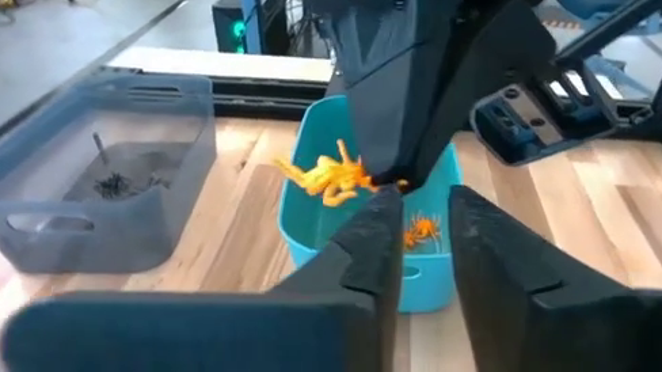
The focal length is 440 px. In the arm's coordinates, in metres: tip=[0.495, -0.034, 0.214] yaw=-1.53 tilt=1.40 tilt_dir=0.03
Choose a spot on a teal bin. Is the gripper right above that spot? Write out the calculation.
Teal bin: at (425, 281)
Spot straight below the gripper: below the image
Error right in the image: about 0.019 m
Error up in the image: about 0.120 m
Image right, in the arm's axes = (cos(yaw), sin(yaw)) = (cos(-1.53), sin(-1.53)) = (0.041, -0.999)
Image up, in the arm's axes = (-sin(yaw), cos(yaw)) = (0.999, 0.041)
Move = error right * image right + error up * image up = 0.019 * (0.041, -0.999) + 0.120 * (0.999, 0.041) = (0.121, -0.014) m
Target = tip + move = (0.495, -0.034) + (0.121, -0.014) = (0.616, -0.048) m
Distance to move = sqrt(0.121^2 + (-0.014)^2) = 0.122 m
Lined up (within 0.02 m)? 0.122 >= 0.02, so no
